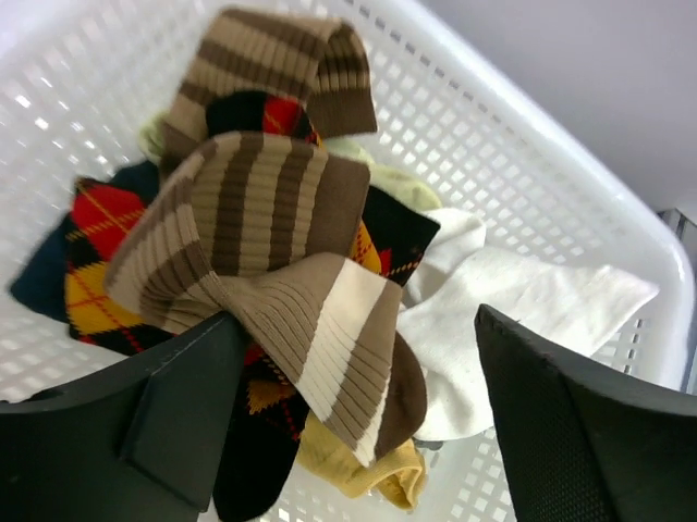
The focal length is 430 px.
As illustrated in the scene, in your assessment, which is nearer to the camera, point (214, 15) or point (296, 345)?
point (296, 345)

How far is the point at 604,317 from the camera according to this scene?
0.210 m

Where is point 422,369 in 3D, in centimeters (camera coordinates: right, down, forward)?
(3.5, 5.6, 22.0)

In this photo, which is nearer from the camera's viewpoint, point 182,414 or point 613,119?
point 182,414

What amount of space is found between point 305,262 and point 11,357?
0.165m

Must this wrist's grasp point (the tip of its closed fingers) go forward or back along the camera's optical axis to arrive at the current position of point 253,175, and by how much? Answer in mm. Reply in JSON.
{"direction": "forward", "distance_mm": 34}

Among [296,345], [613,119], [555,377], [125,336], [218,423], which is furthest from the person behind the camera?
[613,119]

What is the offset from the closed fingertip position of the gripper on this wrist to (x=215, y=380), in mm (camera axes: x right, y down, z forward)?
(-40, 14, -30)

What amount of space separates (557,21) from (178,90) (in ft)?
0.939

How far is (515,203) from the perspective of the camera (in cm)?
27.8

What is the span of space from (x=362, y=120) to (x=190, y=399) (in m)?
0.206

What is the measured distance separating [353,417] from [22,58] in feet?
0.622

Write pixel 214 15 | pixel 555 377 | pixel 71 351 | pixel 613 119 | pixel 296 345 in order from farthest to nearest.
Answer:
pixel 613 119 → pixel 214 15 → pixel 71 351 → pixel 296 345 → pixel 555 377

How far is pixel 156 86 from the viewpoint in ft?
0.758

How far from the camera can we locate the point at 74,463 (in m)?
0.063

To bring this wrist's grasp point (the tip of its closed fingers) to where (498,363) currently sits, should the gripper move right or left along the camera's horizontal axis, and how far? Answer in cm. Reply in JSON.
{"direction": "right", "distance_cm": 4.1}

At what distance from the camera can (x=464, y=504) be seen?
26.2cm

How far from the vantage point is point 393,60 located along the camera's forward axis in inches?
9.45

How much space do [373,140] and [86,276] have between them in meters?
0.185

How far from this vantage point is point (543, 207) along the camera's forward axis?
0.889ft

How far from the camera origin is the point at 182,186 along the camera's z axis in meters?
0.137

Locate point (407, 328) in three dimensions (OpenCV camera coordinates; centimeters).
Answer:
(2.9, 3.6, 22.8)

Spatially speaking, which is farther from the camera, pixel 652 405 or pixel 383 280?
pixel 383 280

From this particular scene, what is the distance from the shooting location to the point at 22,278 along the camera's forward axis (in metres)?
0.207

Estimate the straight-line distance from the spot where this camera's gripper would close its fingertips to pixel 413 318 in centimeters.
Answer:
9.0

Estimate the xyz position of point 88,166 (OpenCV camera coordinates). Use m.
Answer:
(-0.138, -0.049, 0.219)

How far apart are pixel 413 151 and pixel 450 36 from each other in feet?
0.241
